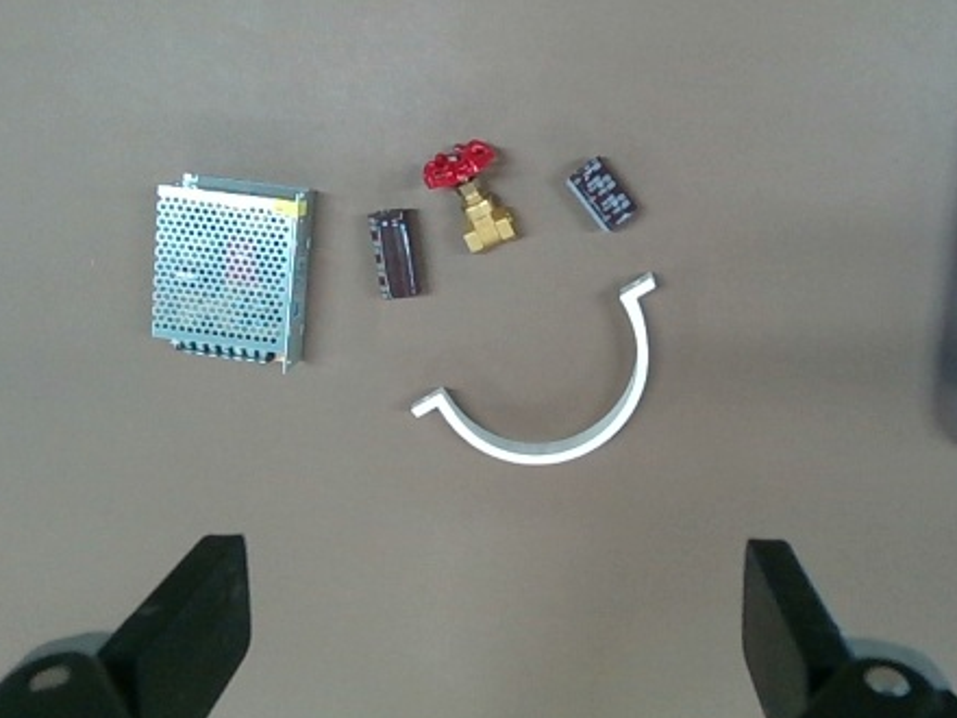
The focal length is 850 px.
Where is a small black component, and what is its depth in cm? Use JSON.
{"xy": [592, 181], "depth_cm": 58.6}
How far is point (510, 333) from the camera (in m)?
0.626
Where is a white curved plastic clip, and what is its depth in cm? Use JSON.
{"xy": [533, 453], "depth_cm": 62.2}
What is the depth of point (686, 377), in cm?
62.6
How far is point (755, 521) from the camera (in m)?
0.641
